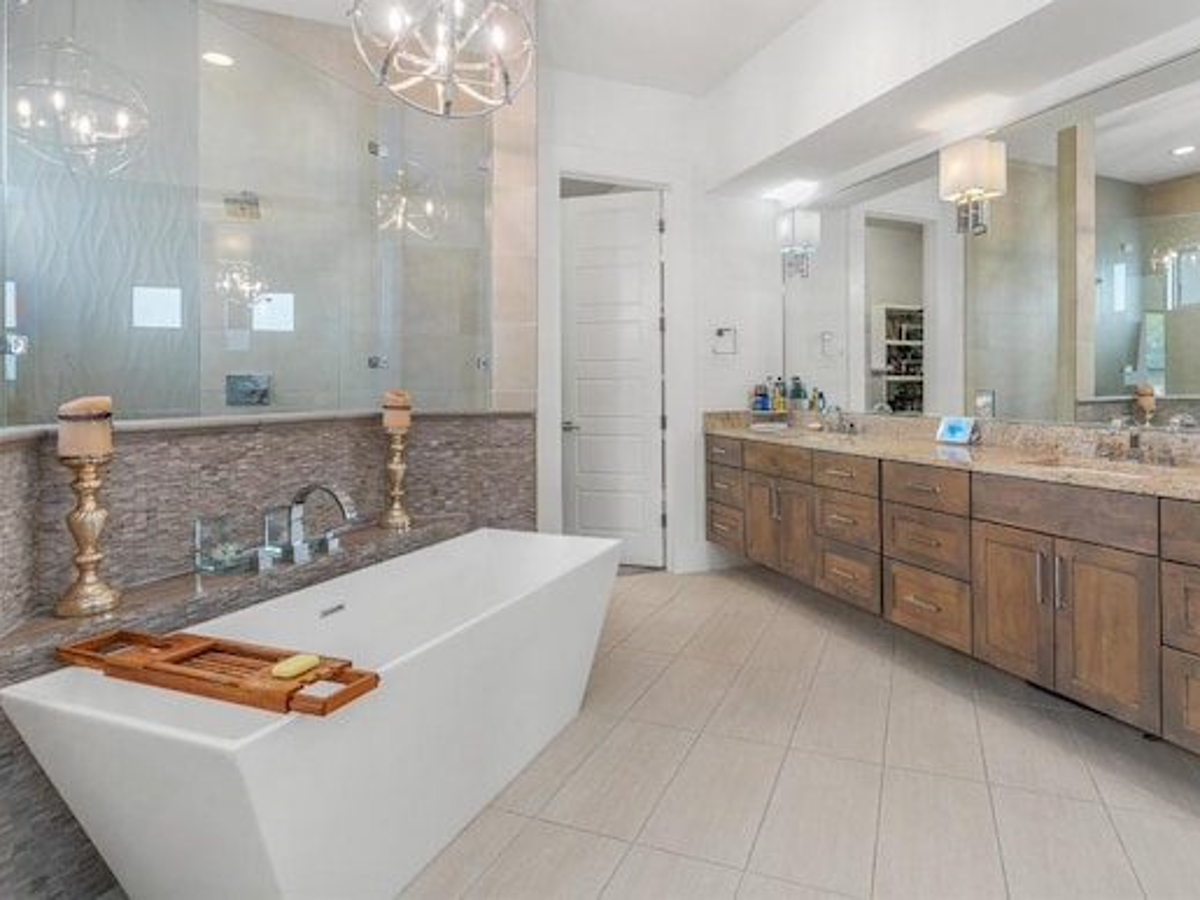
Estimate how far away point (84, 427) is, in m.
1.65
